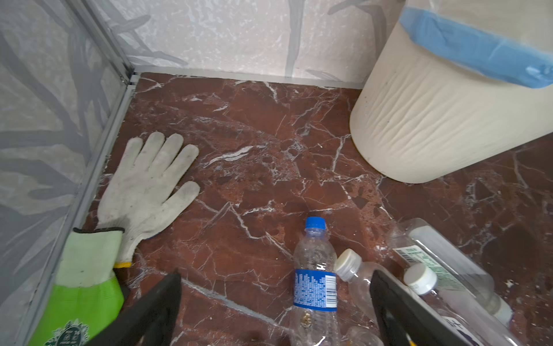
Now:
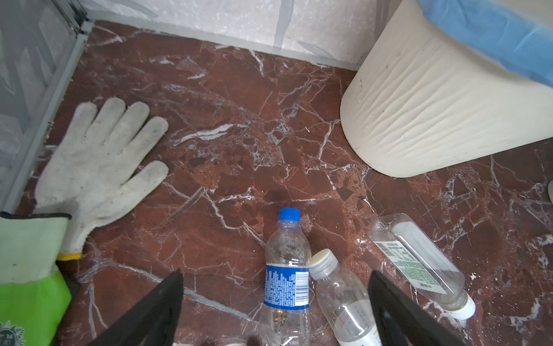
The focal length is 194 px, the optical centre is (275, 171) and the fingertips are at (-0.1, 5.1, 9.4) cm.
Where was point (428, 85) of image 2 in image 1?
[424, 95]
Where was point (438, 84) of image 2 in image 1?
[432, 94]
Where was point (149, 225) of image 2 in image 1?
[185, 237]
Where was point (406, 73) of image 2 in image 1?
[404, 87]
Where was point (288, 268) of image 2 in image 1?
[318, 271]
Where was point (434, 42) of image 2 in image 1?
[423, 59]
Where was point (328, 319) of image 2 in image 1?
[354, 324]
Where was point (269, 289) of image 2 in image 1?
[300, 291]
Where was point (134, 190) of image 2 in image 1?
[173, 207]
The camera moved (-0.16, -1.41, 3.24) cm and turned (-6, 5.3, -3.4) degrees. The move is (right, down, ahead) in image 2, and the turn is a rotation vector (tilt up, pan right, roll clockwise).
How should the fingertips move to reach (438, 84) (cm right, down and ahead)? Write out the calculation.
In image 1: (432, 94)
Lens distortion: small
Corrected for the turn = (432, 94) rotated by (6, -5.3, 3.4) degrees = (415, 85)
Parallax in x = 415 - 438 = -23 px
Pixels from centre = 415 - 275 = 140 px
Depth = (focal length * move right - pixels from centre * move ahead) / parallax = (194 * (-0.16) - 140 * 3.24) / (-23) = (-31.04 - 453.6) / (-23) = -484.64 / (-23) = 21.1 cm
Right of the camera ~ 17.7 cm
Down from the camera ~ -8.9 cm
From the fingertips = (right, down, depth) - fingertips = (17.7, -8.9, 21.1) - (-0.1, 5.1, 9.4) = (17.8, -14.0, 11.7) cm
Would closing now pinch that exact spot? no
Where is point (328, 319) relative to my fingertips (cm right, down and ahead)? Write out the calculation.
In image 1: (354, 324)
Lens distortion: small
Corrected for the turn = (354, 324) rotated by (6, -5.3, 3.4) degrees = (321, 293)
Parallax in y = 293 - 319 = -26 px
Pixels from centre = 293 - 171 = 122 px
Depth = (focal length * move down - pixels from centre * move ahead) / parallax = (194 * (-1.41) - 122 * 3.24) / (-26) = (-273.54 - 395.28) / (-26) = -668.82 / (-26) = 25.7 cm
Right of the camera ~ 7.0 cm
Down from the camera ~ 18.2 cm
From the fingertips = (right, down, depth) - fingertips = (7.0, 18.2, 25.7) - (-0.1, 5.1, 9.4) = (7.1, 13.1, 16.3) cm
Would closing now pinch that exact spot? no
